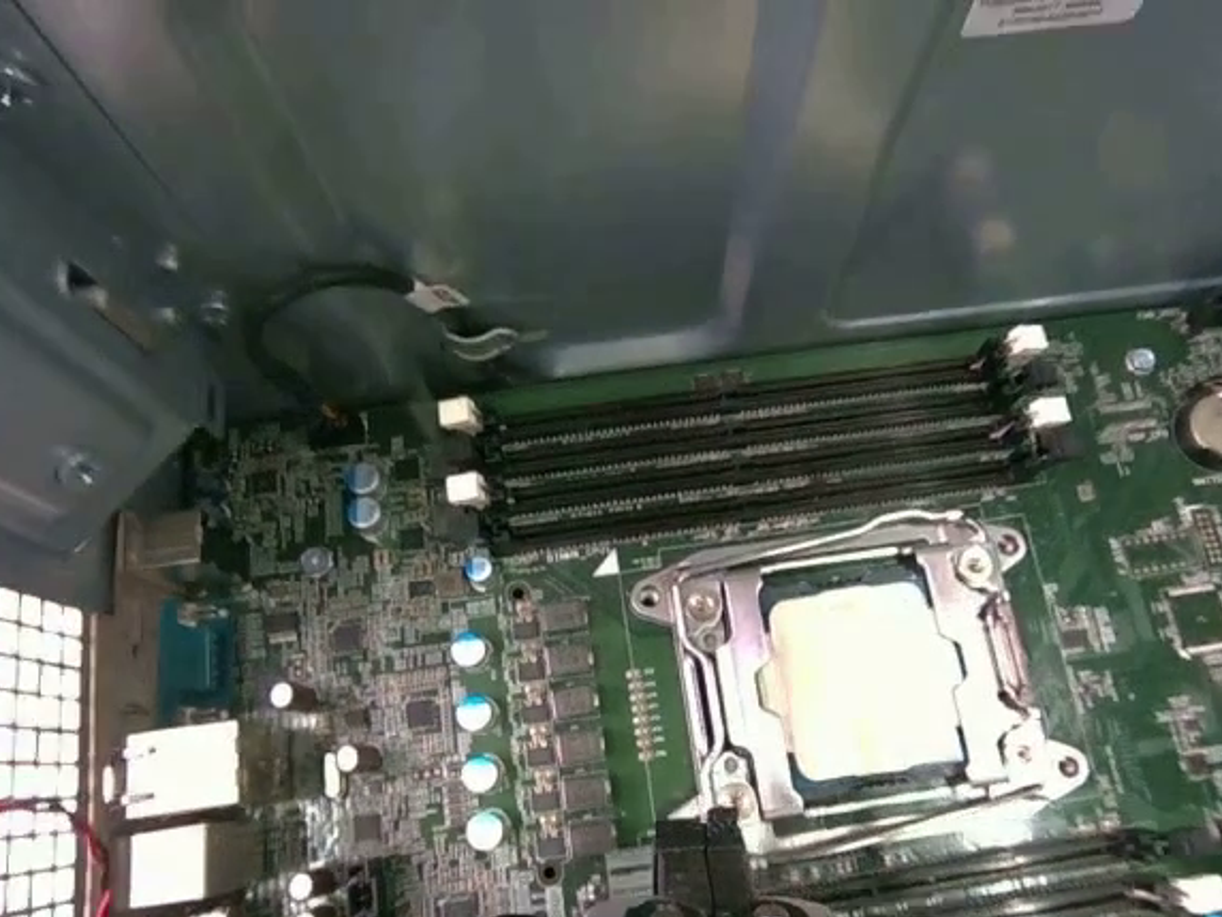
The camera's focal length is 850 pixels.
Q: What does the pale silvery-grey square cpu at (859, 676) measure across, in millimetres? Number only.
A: 48
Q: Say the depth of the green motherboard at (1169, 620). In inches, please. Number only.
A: 8.5
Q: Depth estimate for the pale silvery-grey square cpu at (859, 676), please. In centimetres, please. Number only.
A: 20.1
